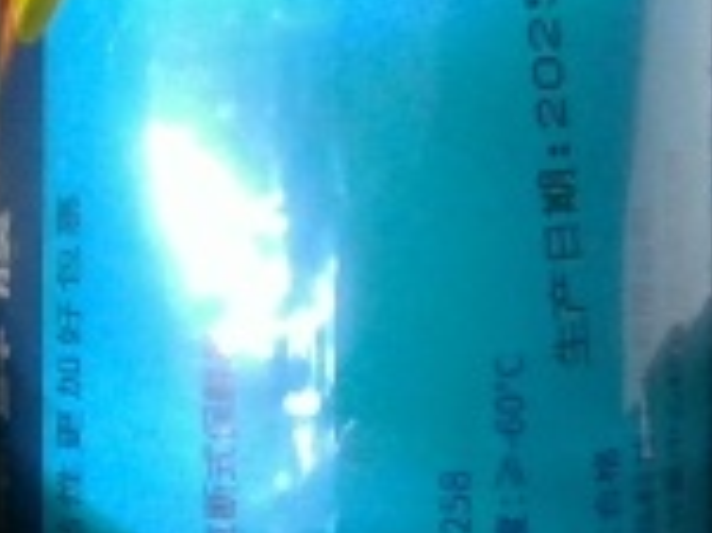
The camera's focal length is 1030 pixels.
Please report the distance between the lens and the spot at pixel (139, 464). Report lengths in centimetres. Just the number. 6.3
How far off is the spot @ (360, 153) from whoever took this picture (centimetres)? Just the number. 6.2
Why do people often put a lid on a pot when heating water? A lid keeps the heat in, so the water boils sooner.
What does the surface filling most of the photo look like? It is a shiny blue-green surface with dark Chinese printing on it.
Check: the spot at pixel (157, 73) nearer than 4 cm to camera? (Y/N) N
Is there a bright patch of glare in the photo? Yes, there is.
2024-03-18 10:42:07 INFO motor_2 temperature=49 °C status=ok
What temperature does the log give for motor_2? 49 °C
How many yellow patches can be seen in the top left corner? Just one.
